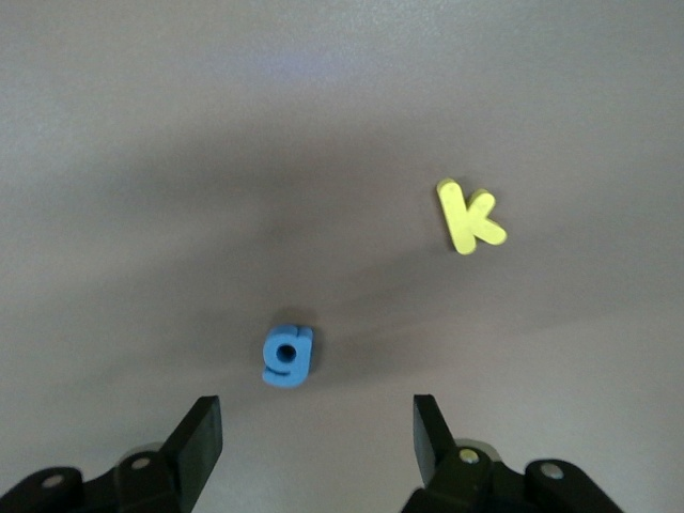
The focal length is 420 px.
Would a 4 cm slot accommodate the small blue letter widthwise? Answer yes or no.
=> yes
